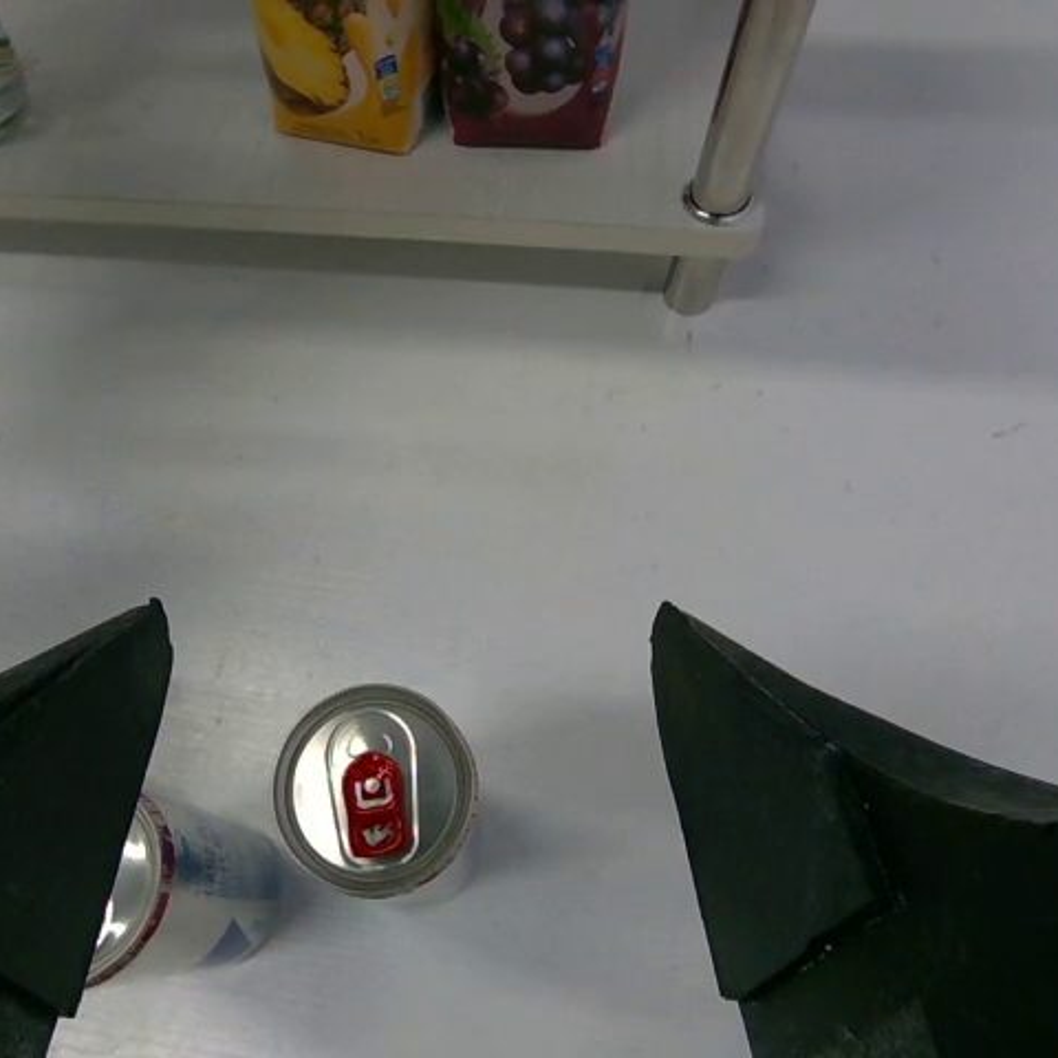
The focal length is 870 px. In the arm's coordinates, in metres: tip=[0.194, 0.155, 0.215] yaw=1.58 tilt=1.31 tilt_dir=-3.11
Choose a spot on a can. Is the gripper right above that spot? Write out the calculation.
Can: at (378, 770)
Spot straight below the gripper: (444, 728)
Offset right in the image ≈ -0.017 m
Offset up in the image ≈ -0.011 m
Image right, in the arm's axes = (cos(yaw), sin(yaw)) = (cos(1.58), sin(1.58)) = (-0.009, 1.000)
Image up, in the arm's axes = (-sin(yaw), cos(yaw)) = (-1.000, -0.009)
Move = offset right × image right + offset up × image up = -0.017 × (-0.009, 1.000) + (-0.011) × (-1.000, -0.009) = (0.011, -0.017) m
New position = tip + move = (0.194, 0.155) + (0.011, -0.017) = (0.205, 0.138) m
Distance to move = √(0.011² + (-0.017)²) = 0.02025 m
Lined up (within 0.02 m)? 0.02025 ≥ 0.02, so no
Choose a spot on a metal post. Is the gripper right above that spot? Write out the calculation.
Metal post: at (715, 208)
Spot straight below the gripper: (444, 728)
Offset right in the image ≈ 0.109 m
Offset up in the image ≈ 0.235 m
Image right, in the arm's axes = (cos(yaw), sin(yaw)) = (cos(1.58), sin(1.58)) = (-0.009, 1.000)
Image up, in the arm's axes = (-sin(yaw), cos(yaw)) = (-1.000, -0.009)
Move = offset right × image right + offset up × image up = 0.109 × (-0.009, 1.000) + 0.235 × (-1.000, -0.009) = (-0.236, 0.107) m
New position = tip + move = (0.194, 0.155) + (-0.236, 0.107) = (-0.042, 0.262) m
Distance to move = √((-0.236)² + 0.107²) = 0.259 m
Lined up (within 0.02 m)? 0.259 ≥ 0.02, so no
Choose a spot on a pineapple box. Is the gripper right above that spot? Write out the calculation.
Pineapple box: at (347, 65)
Spot straight below the gripper: (444, 728)
Offset right in the image ≈ -0.043 m
Offset up in the image ≈ 0.276 m
Image right, in the arm's axes = (cos(yaw), sin(yaw)) = (cos(1.58), sin(1.58)) = (-0.009, 1.000)
Image up, in the arm's axes = (-sin(yaw), cos(yaw)) = (-1.000, -0.009)
Move = offset right × image right + offset up × image up = -0.043 × (-0.009, 1.000) + 0.276 × (-1.000, -0.009) = (-0.276, -0.045) m
New position = tip + move = (0.194, 0.155) + (-0.276, -0.045) = (-0.082, 0.110) m
Distance to move = √((-0.276)² + (-0.045)²) = 0.280 m
Lined up (within 0.02 m)? 0.280 ≥ 0.02, so no
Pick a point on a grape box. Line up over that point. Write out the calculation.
Grape box: at (530, 65)
Spot straight below the gripper: (444, 728)
Offset right in the image ≈ 0.032 m
Offset up in the image ≈ 0.273 m
Image right, in the arm's axes = (cos(yaw), sin(yaw)) = (cos(1.58), sin(1.58)) = (-0.009, 1.000)
Image up, in the arm's axes = (-sin(yaw), cos(yaw)) = (-1.000, -0.009)
Move = offset right × image right + offset up × image up = 0.032 × (-0.009, 1.000) + 0.273 × (-1.000, -0.009) = (-0.273, 0.030) m
New position = tip + move = (0.194, 0.155) + (-0.273, 0.030) = (-0.079, 0.185) m
Distance to move = √((-0.273)² + 0.030²) = 0.275 m
Lined up already (within 0.02 m)? 0.275 ≥ 0.02, so no
